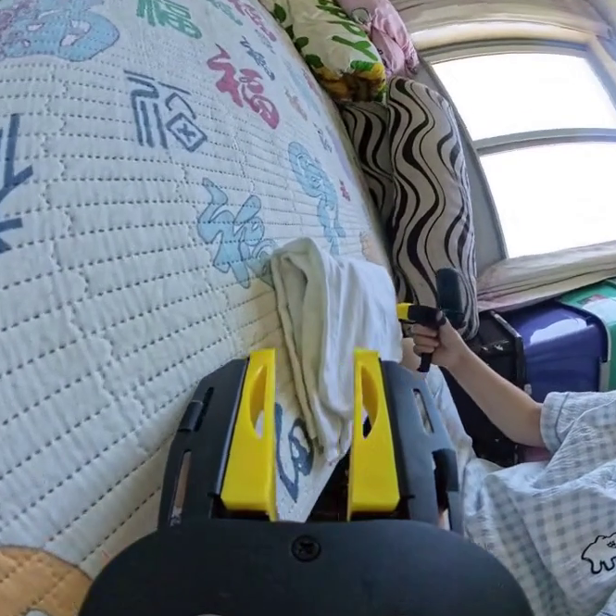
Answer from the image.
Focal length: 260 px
[request] Is it the point at (237, 372) or the point at (360, 129) that's farther from the camera?
[reply] The point at (360, 129).
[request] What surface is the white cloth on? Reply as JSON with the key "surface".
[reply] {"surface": "bed"}
[request] camera to the point at (133, 469) distance pls
Measure in inches.
[reply] 2.8 inches.
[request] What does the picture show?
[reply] A black gripper with yellow fingers reaches toward a folded white cloth on a quilted cover, while a person in checkered clothing holds a black and yellow device nearby.
[request] How far does the camera sit from the shirt at (327, 325)? Measure in inches.
[reply] 7.3 inches.
